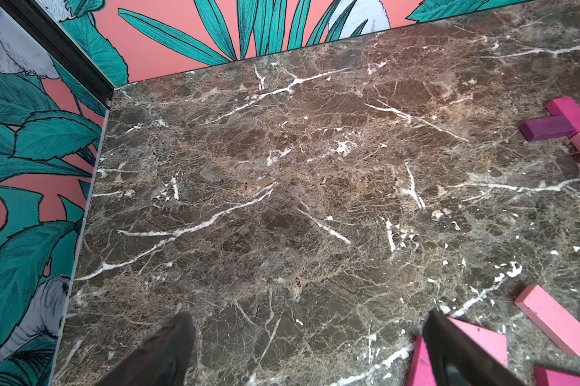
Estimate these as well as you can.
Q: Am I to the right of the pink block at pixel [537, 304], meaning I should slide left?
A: Nope.
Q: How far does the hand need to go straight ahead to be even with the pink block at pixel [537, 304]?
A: Approximately 11 cm.
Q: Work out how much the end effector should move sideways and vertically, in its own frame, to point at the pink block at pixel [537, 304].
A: Right by 25 cm, down by 13 cm.
